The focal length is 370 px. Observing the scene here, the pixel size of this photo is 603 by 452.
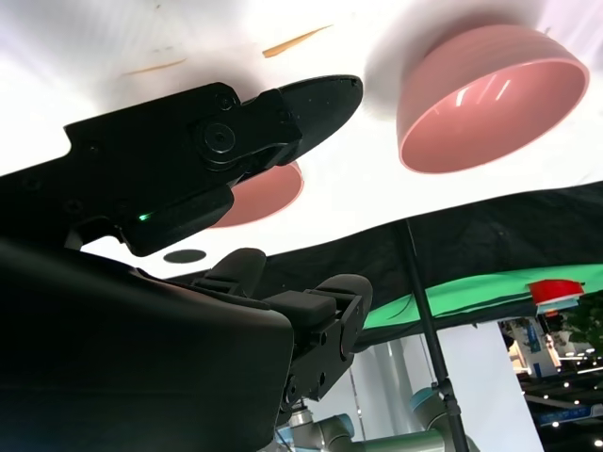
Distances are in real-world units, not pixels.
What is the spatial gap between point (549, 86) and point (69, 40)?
0.295 metres

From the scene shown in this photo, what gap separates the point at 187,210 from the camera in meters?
0.083

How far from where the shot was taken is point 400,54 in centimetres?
25.1

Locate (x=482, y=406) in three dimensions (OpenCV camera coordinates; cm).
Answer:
(87.2, 86.8, 179.4)

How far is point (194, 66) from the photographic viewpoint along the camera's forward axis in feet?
0.746

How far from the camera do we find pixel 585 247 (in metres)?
0.752

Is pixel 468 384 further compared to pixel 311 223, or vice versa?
pixel 468 384

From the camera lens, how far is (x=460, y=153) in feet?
1.012

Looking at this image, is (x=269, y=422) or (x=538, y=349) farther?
(x=538, y=349)

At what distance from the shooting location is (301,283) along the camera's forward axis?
2.800 feet

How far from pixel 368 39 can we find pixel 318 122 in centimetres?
15.8

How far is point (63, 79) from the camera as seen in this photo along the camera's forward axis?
0.216 m

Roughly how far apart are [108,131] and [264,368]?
0.059 m

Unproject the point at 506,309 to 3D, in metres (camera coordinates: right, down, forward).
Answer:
(0.631, 0.252, 1.151)

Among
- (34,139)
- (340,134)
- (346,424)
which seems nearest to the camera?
(34,139)

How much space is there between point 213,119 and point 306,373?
73 millimetres

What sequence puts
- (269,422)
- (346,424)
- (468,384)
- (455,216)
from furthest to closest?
(468,384) > (346,424) > (455,216) > (269,422)

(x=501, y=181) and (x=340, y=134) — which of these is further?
(x=501, y=181)

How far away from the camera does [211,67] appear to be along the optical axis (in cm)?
23.1

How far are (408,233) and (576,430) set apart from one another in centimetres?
484.7

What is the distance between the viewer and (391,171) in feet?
1.350

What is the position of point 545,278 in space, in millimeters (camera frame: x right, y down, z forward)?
(519, 107, 793)

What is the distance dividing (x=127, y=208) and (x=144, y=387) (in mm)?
35
